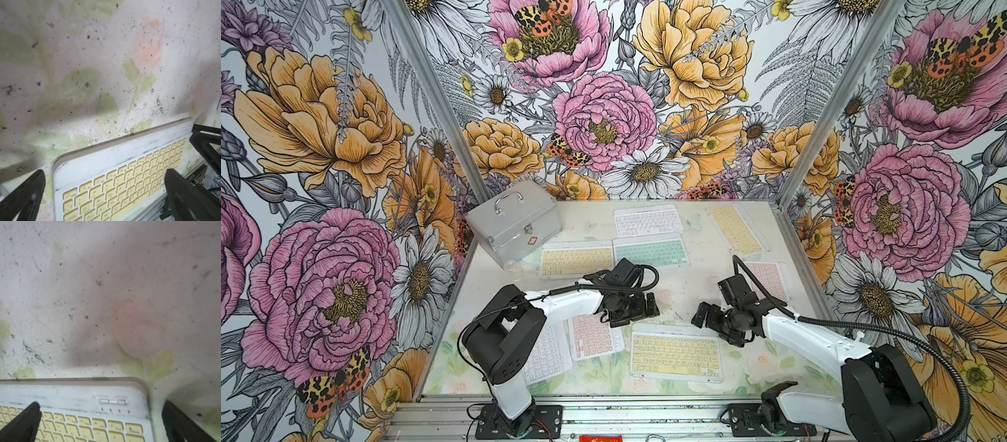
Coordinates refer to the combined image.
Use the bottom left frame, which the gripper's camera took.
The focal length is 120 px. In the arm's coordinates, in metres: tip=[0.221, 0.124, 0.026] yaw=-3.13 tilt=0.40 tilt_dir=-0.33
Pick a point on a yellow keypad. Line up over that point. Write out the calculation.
Yellow keypad: at (72, 393)
Where the gripper would land: (108, 392)
Offset right in the image ≈ -0.037 m
Offset up in the image ≈ -0.013 m
Image right, in the arm's axes = (cos(yaw), sin(yaw)) = (cos(-3.13), sin(-3.13)) = (-1.000, -0.012)
Image up, in the arm's axes = (-sin(yaw), cos(yaw)) = (0.012, -1.000)
Move = offset right × image right + offset up × image up = -0.037 × (-1.000, -0.012) + (-0.013) × (0.012, -1.000) = (0.037, 0.013) m
Target = tip + move = (0.221, 0.124) + (0.037, 0.013) = (0.258, 0.137) m
Length of the move = √(0.037² + 0.013²) = 0.039 m
Already lined up (within 0.02 m)? 0.039 ≥ 0.02, so no
